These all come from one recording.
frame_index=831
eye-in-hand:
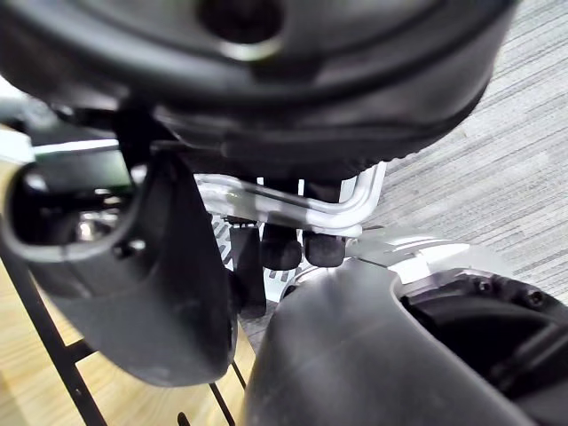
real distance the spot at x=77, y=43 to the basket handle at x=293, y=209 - 7 centimetres.
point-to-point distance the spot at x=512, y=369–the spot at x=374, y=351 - 6 centimetres.
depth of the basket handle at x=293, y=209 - 9 centimetres.
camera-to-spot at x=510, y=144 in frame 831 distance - 61 centimetres.
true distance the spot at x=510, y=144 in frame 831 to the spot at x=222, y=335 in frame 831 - 77 centimetres.
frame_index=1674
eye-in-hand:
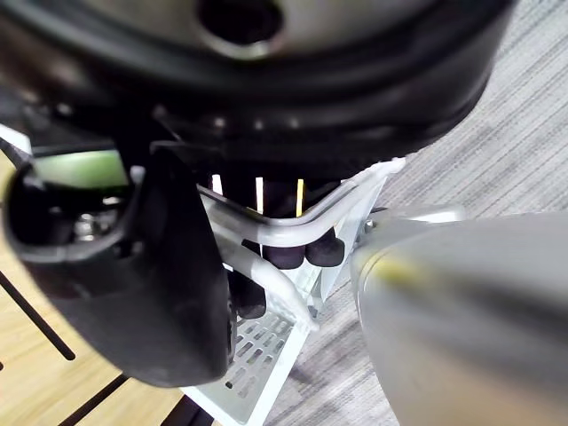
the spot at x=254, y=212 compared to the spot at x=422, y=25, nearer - The spot at x=422, y=25.
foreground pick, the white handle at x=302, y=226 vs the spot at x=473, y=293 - The white handle at x=302, y=226.
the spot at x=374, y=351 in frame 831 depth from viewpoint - 9 centimetres.
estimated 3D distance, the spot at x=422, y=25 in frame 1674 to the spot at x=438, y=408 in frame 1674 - 13 centimetres.
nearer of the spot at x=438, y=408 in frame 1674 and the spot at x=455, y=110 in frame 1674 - The spot at x=455, y=110 in frame 1674.
